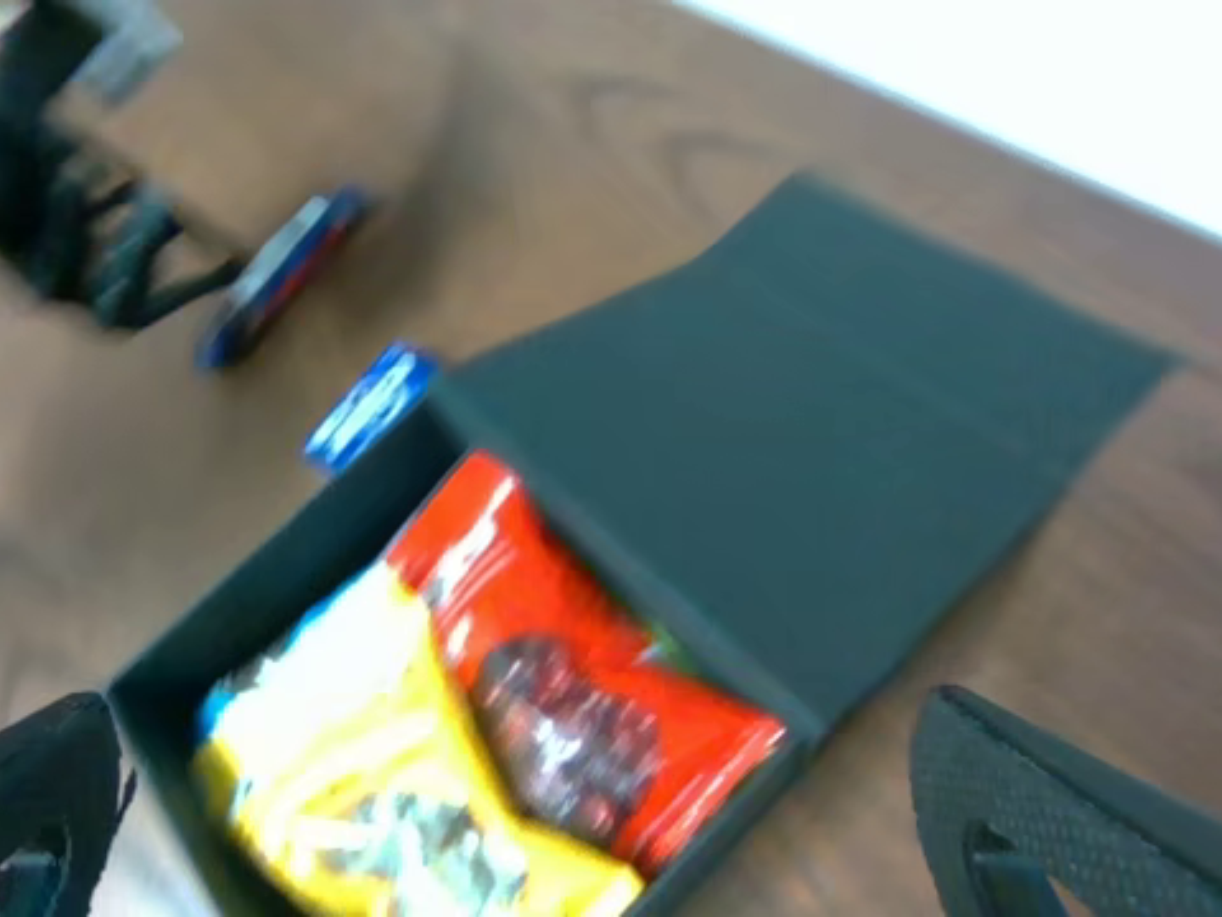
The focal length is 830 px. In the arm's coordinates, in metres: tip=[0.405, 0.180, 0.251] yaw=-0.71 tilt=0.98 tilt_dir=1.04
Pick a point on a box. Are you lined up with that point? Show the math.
Box: at (800, 429)
Spot straight below the gripper: (659, 868)
Gap right in the image ≈ 0.070 m
Gap up in the image ≈ 0.171 m
Image right, in the arm's axes = (cos(yaw), sin(yaw)) = (cos(-0.71), sin(-0.71)) = (0.758, -0.652)
Image up, in the arm's axes = (-sin(yaw), cos(yaw)) = (0.652, 0.758)
Move = gap right · image right + gap up · image up = 0.070 · (0.758, -0.652) + 0.171 · (0.652, 0.758) = (0.165, 0.084) m
Target = tip + move = (0.405, 0.180) + (0.165, 0.084) = (0.570, 0.264) m
Length of the move = √(0.165² + 0.084²) = 0.185 m
Lined up (within 0.02 m)? 0.185 ≥ 0.02, so no
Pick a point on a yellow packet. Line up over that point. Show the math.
Yellow packet: at (370, 813)
Spot straight below the gripper: (659, 868)
Gap right in the image ≈ -0.101 m
Gap up in the image ≈ 0.019 m
Image right, in the arm's axes = (cos(yaw), sin(yaw)) = (cos(-0.71), sin(-0.71)) = (0.758, -0.652)
Image up, in the arm's axes = (-sin(yaw), cos(yaw)) = (0.652, 0.758)
Move = gap right · image right + gap up · image up = -0.101 · (0.758, -0.652) + 0.019 · (0.652, 0.758) = (-0.064, 0.080) m
Target = tip + move = (0.405, 0.180) + (-0.064, 0.080) = (0.341, 0.260) m
Length of the move = √((-0.064)² + 0.080²) = 0.102 m
Lined up before moving (within 0.02 m)? 0.102 ≥ 0.02, so no
